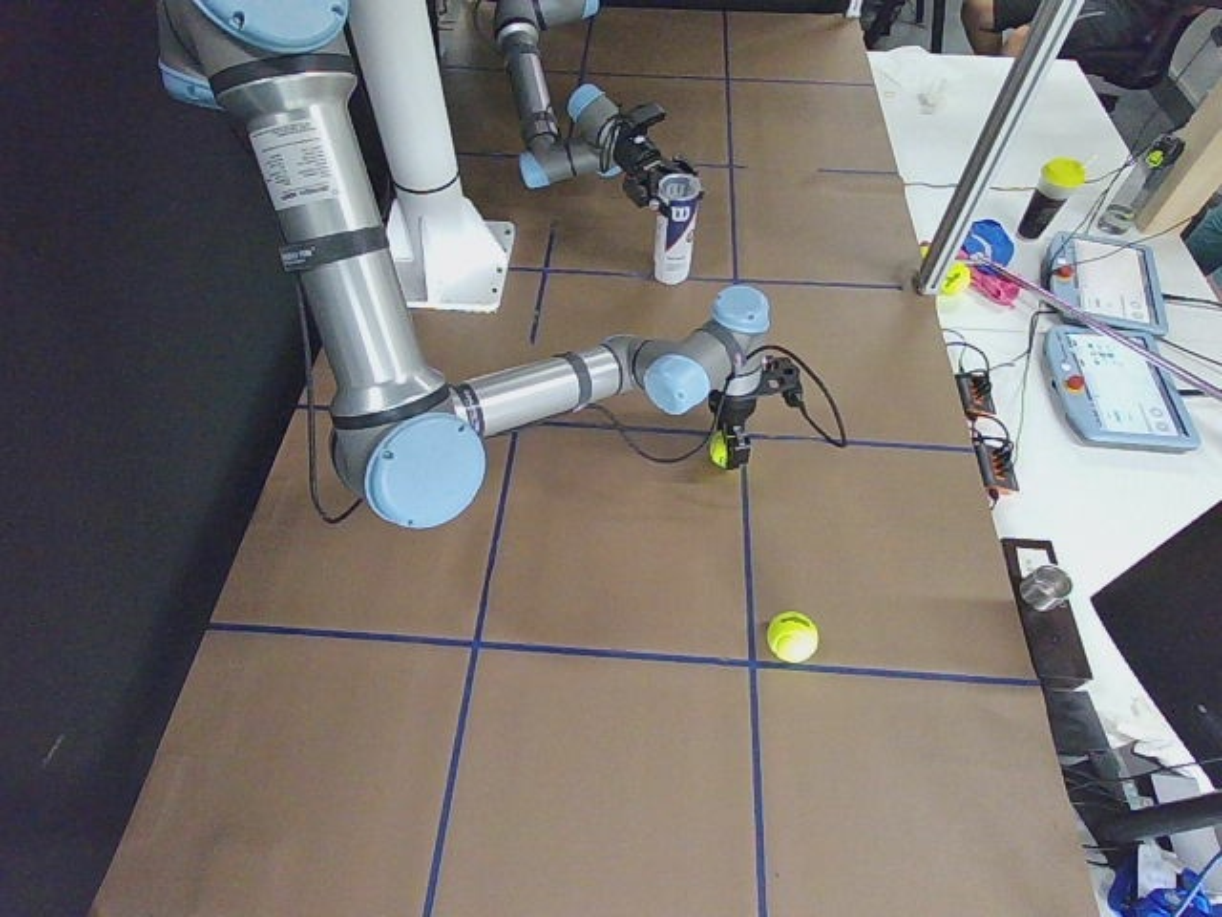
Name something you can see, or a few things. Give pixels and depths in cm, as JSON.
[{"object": "orange black power strip", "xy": [997, 467], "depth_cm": 127.8}, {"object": "small metal cup", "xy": [1043, 587], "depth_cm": 107.8}, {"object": "blue cloth", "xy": [988, 237], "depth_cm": 168.5}, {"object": "white crumpled tissue", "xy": [930, 92], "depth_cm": 203.4}, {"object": "cup with yellow lid", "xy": [1058, 176], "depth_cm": 155.9}, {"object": "aluminium frame post", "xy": [1049, 29], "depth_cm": 101.6}]
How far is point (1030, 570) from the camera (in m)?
1.10
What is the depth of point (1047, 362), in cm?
145.1
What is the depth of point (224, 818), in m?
0.89
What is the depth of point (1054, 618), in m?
1.09
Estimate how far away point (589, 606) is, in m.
1.06
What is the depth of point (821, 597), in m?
1.06
